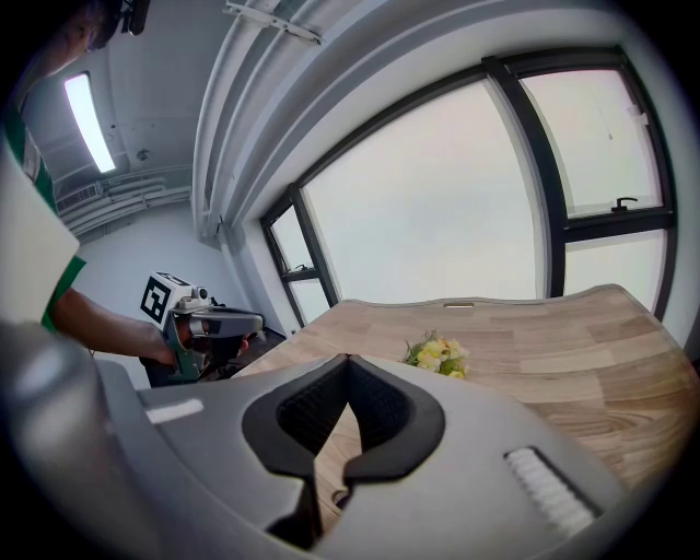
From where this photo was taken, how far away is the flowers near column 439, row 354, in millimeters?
321 mm
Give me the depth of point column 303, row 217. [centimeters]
148.1 cm
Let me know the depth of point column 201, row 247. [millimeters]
2258 mm
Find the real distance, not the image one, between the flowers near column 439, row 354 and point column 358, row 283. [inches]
45.7 in
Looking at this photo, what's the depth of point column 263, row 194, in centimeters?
139.0 cm
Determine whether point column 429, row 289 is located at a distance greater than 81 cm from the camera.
yes
